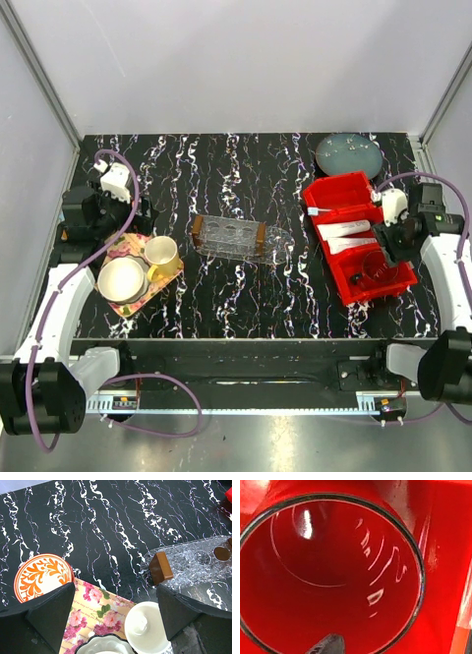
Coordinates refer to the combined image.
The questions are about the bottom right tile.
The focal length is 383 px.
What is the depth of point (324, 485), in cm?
16.1
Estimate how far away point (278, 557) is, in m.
0.24
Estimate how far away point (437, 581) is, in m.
0.24
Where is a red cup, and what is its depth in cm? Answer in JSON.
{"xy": [326, 580], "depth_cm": 25.2}
